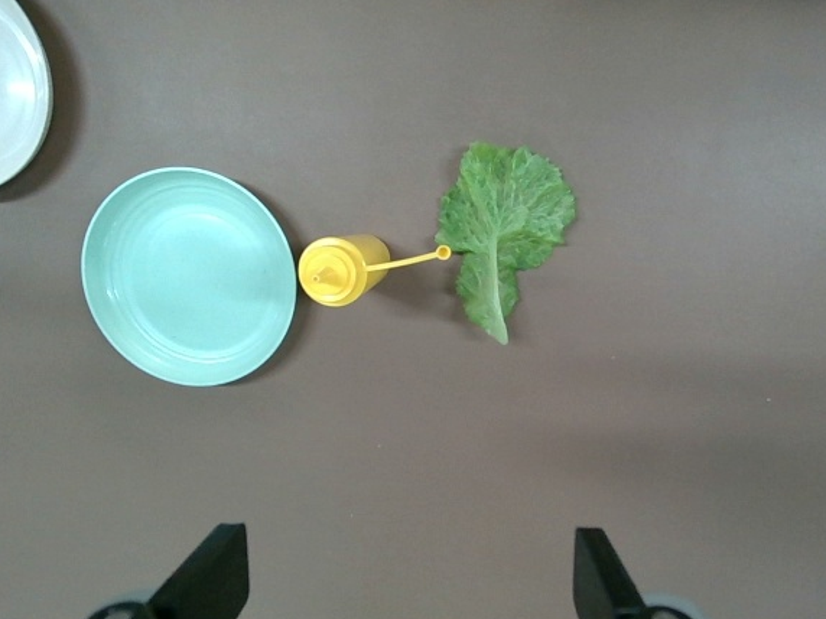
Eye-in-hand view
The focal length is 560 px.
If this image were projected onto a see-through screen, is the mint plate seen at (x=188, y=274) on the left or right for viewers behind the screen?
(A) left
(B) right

B

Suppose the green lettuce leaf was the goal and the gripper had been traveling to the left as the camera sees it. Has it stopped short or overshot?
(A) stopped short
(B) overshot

B

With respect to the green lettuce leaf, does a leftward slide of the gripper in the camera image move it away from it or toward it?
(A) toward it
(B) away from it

B

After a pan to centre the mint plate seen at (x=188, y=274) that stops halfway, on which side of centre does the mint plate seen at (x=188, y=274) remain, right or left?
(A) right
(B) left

B

